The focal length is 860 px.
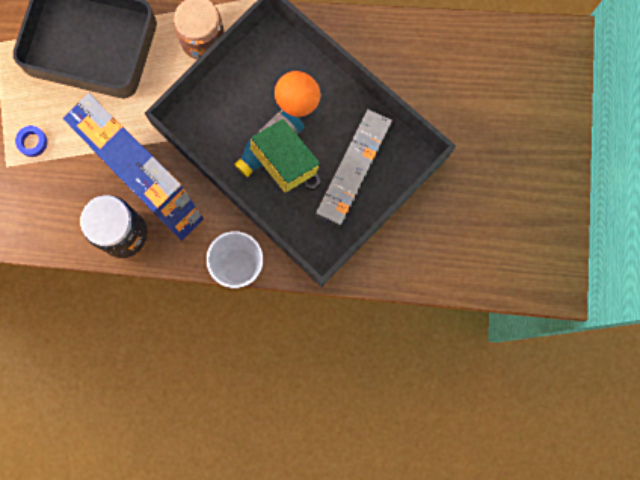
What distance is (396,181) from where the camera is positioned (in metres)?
1.439

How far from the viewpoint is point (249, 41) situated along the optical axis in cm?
147.0

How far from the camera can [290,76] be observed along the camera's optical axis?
1.353m

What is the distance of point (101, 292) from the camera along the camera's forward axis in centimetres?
213.9

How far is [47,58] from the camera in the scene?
1460 millimetres

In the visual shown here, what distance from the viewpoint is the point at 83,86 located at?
143.7 cm

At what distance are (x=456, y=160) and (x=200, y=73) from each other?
44.9 centimetres

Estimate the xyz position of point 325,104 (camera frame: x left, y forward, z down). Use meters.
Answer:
(-0.009, 1.456, -0.229)

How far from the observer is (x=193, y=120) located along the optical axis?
144.8 centimetres

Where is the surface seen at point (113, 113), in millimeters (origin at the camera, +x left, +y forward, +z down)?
(356, 1450, -219)

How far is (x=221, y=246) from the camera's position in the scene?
1359 mm

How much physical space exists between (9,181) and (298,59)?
0.543 m

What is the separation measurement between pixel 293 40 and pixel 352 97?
0.472ft
